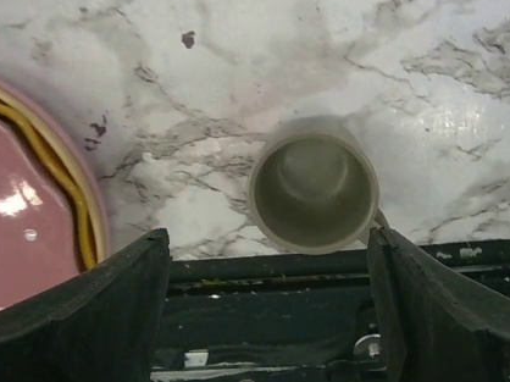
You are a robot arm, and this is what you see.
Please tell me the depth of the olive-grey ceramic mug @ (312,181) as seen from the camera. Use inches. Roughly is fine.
About 11 in
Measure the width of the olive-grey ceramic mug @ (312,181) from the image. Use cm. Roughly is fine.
About 7 cm
